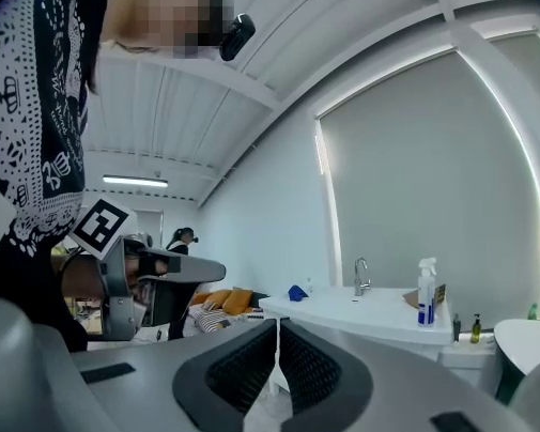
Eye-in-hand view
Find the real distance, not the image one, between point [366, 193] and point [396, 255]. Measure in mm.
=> 521 millimetres
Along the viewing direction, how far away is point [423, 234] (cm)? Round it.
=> 77 centimetres
